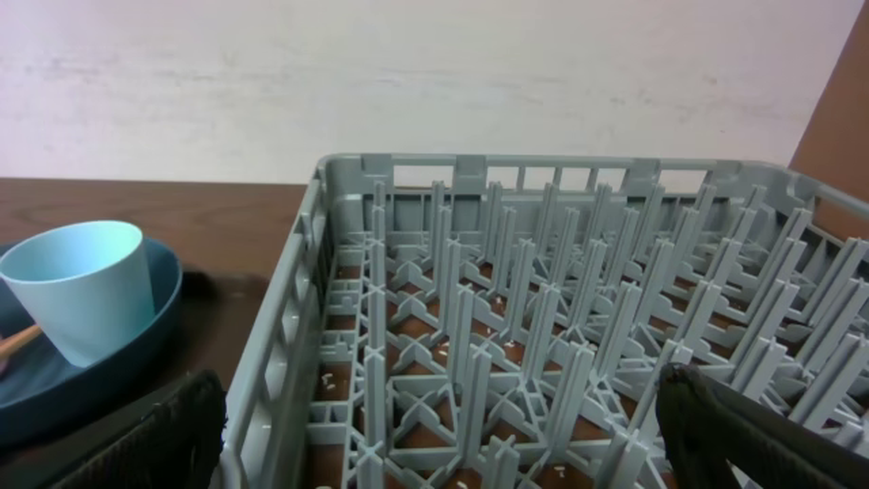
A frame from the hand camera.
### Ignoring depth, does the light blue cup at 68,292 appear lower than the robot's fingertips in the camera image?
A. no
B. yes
A. no

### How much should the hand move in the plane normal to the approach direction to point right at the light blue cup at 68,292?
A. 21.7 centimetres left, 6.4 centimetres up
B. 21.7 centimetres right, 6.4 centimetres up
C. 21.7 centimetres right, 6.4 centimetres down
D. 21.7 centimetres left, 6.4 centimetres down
D. 21.7 centimetres left, 6.4 centimetres down

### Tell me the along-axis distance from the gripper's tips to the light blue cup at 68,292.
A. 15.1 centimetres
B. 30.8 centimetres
A. 15.1 centimetres

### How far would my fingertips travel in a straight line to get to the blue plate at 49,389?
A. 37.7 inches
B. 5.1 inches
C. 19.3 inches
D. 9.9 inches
D. 9.9 inches

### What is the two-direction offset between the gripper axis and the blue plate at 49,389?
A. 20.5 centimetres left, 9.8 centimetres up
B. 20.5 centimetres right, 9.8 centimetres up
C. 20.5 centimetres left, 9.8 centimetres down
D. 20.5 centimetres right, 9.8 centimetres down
C. 20.5 centimetres left, 9.8 centimetres down

